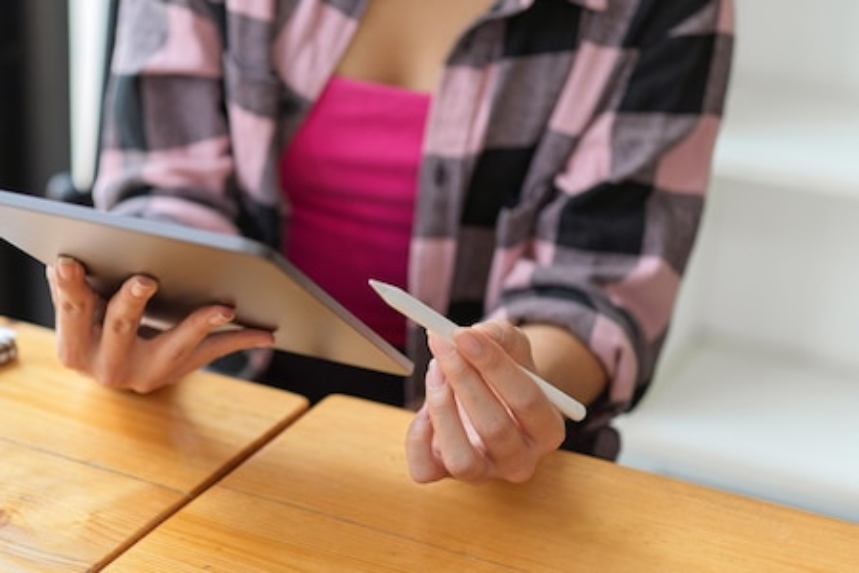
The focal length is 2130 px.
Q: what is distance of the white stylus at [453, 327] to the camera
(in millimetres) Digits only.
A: 1180
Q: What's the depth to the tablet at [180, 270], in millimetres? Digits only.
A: 1209
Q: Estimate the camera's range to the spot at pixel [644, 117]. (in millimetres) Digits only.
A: 1549
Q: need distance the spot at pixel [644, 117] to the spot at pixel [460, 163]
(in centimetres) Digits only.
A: 13.7
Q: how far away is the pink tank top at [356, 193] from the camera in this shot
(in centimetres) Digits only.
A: 162.9
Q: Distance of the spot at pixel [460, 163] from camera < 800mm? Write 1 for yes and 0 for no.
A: 0
